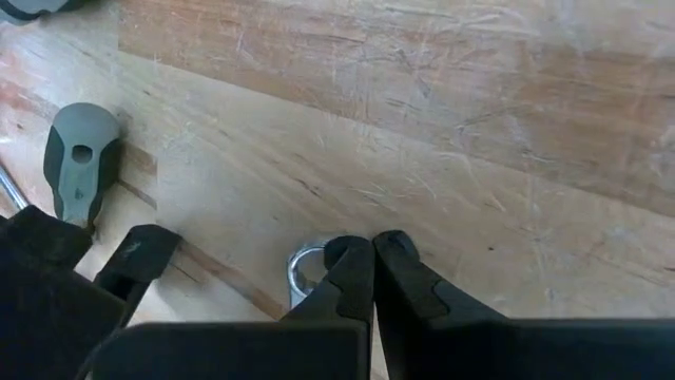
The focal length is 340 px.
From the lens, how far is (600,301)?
0.246 feet

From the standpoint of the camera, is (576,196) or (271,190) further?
(271,190)

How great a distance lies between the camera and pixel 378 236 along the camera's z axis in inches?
3.89

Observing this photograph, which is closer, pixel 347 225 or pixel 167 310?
pixel 347 225

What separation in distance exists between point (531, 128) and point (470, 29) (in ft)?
0.085

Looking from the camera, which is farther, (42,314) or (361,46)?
(42,314)

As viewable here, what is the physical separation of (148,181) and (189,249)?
3.4 cm

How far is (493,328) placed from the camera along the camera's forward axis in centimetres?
3.7

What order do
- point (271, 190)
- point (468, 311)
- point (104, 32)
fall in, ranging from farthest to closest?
point (104, 32) > point (271, 190) > point (468, 311)

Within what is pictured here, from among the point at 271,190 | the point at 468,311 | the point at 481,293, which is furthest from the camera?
the point at 271,190

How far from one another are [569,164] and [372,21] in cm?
5.7

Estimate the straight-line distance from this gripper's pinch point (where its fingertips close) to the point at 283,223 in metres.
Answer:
0.031

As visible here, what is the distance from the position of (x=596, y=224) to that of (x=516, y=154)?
0.022 meters

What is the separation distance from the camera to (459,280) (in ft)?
0.294

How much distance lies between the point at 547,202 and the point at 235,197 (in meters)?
0.092

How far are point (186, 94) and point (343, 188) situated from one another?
0.070 metres

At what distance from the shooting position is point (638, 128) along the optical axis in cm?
6.6

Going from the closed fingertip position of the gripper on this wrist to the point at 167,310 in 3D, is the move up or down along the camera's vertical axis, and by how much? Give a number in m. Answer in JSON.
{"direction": "down", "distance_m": 0.037}

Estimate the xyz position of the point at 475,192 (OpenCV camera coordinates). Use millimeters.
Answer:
(32, 0, 83)

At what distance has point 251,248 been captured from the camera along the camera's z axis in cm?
11.9

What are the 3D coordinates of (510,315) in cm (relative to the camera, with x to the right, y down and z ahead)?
(4.2, 3.1, 8.5)

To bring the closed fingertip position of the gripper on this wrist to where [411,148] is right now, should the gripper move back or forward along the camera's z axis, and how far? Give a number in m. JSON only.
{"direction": "back", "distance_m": 0.021}

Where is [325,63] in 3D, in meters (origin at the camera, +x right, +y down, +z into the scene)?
(-0.005, -0.036, 0.095)

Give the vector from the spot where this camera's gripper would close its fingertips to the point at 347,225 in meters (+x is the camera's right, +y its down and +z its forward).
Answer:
(-0.009, -0.009, -0.008)

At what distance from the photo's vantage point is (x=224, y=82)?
112 mm

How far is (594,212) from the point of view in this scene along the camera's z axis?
0.072 m

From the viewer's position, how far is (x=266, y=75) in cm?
10.4
